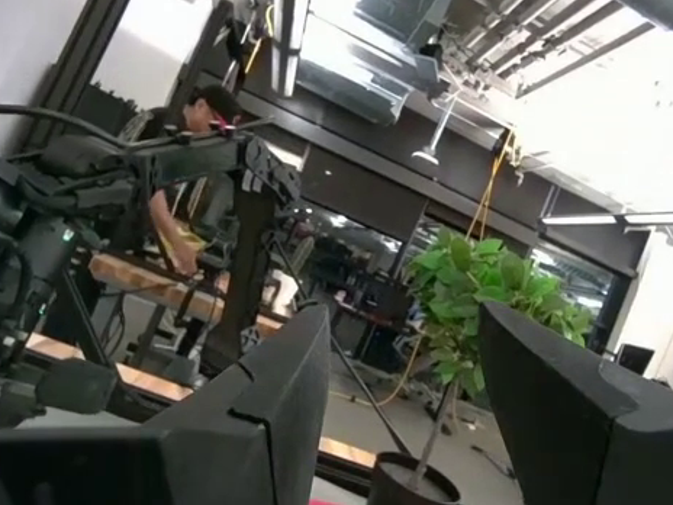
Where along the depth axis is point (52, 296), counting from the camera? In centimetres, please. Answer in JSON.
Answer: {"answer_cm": 37.3}
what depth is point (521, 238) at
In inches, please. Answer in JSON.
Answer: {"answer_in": 175.5}
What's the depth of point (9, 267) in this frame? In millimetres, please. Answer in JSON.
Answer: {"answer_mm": 337}
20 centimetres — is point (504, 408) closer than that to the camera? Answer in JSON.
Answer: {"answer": true}
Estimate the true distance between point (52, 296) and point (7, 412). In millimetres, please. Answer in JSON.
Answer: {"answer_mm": 84}
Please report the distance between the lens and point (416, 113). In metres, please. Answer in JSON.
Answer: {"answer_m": 4.448}
